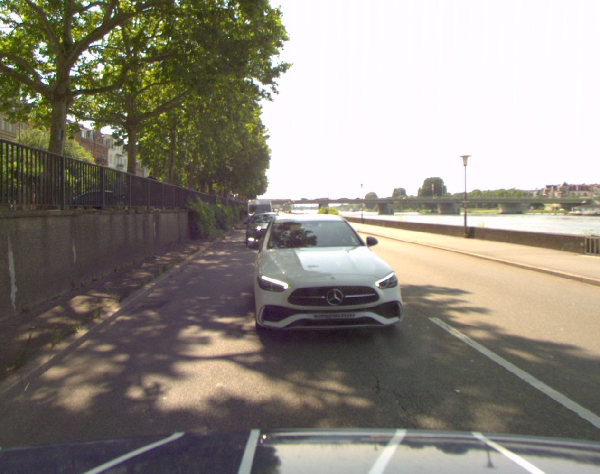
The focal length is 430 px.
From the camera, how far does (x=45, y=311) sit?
21.0ft

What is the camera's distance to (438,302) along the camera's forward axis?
7.93 m

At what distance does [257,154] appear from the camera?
49.5m

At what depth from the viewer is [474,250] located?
55.6 ft

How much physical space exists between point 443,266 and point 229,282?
21.5 ft

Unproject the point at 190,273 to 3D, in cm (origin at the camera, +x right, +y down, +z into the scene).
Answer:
(-307, 97, 1164)

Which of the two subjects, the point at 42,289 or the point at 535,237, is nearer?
the point at 42,289

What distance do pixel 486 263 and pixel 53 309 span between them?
11999 millimetres

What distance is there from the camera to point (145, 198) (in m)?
12.9

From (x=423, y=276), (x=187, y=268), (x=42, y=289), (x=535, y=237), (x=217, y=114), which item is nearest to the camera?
(x=42, y=289)

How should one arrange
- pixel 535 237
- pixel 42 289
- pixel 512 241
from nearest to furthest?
pixel 42 289, pixel 535 237, pixel 512 241

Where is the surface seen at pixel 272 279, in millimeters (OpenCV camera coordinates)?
(-385, 537, 5563)

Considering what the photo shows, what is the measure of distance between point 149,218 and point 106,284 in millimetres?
4273

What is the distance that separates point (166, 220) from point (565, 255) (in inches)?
522

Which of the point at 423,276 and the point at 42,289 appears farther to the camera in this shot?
the point at 423,276

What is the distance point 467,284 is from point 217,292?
5.40m

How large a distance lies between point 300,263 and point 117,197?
6452 millimetres

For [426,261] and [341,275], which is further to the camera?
[426,261]

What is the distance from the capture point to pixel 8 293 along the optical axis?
5.52 m

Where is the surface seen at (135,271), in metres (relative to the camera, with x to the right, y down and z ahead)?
(-4.25, 0.87, 10.66)

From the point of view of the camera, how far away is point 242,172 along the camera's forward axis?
49.3 m

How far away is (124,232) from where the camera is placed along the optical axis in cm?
1036

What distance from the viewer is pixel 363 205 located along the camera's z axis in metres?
42.7
